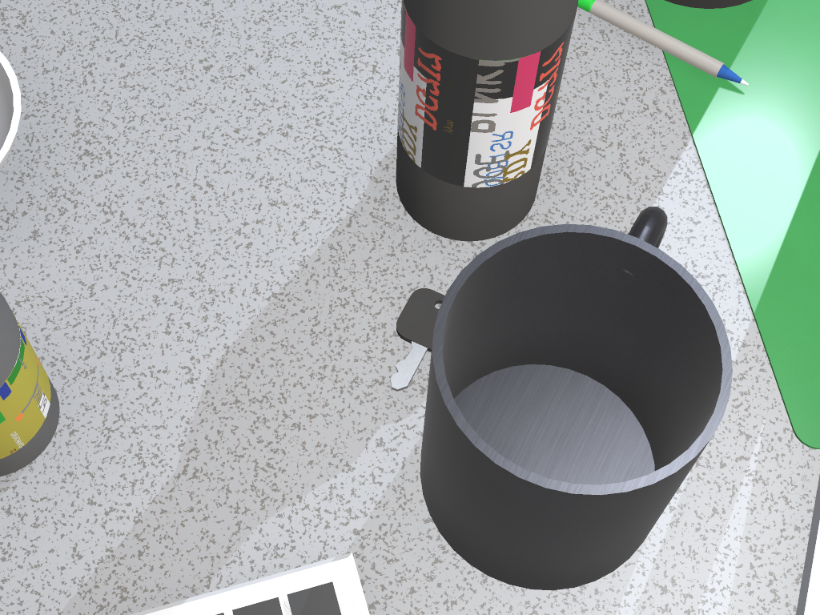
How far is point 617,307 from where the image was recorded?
422mm

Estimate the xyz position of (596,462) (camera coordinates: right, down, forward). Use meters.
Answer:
(0.070, 0.058, 0.456)

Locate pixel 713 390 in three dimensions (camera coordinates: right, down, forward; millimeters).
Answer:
(93, 25, 376)

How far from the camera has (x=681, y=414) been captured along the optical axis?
16.44 inches

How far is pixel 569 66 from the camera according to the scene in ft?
1.802

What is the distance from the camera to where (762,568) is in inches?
17.45

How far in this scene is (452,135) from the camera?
44.3 cm

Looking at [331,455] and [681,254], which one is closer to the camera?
[331,455]

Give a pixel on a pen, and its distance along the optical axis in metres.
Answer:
(660, 39), 0.548 metres

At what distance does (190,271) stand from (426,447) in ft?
0.446

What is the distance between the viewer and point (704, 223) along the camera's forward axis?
1.680ft

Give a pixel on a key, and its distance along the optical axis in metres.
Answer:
(416, 333), 0.481 metres

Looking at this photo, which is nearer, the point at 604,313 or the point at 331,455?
the point at 604,313

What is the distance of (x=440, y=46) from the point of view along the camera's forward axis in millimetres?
405

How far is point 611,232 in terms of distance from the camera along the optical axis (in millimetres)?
389

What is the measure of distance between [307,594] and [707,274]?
0.209 meters

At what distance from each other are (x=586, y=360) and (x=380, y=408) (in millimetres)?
80

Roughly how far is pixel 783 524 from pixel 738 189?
0.147m

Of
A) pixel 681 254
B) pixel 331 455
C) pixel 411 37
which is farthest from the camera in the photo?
pixel 681 254
